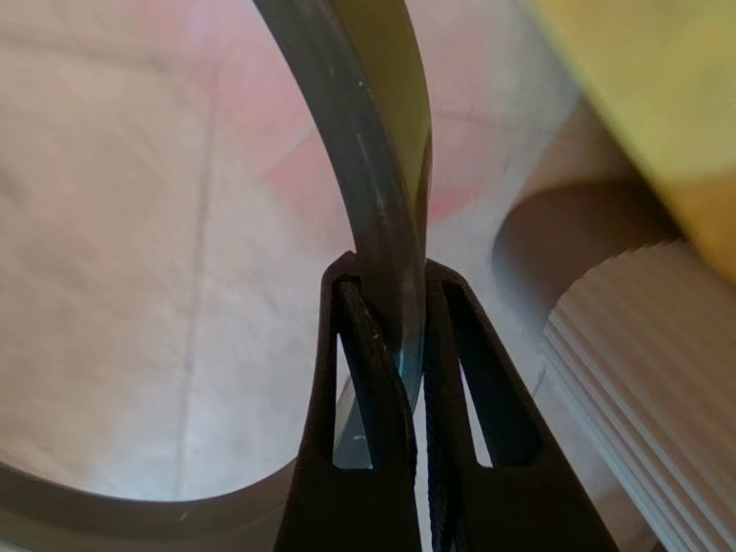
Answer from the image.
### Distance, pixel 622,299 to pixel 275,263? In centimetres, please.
22.8 cm

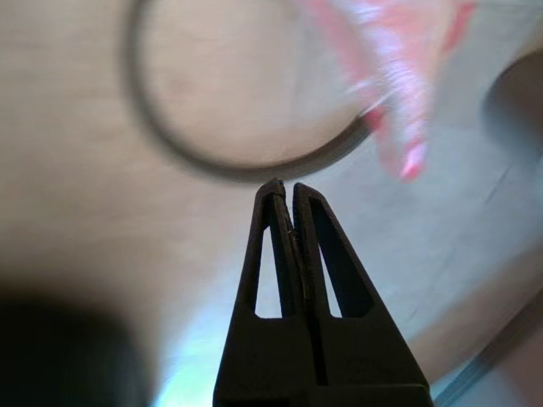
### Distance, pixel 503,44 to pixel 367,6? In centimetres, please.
15.7 cm

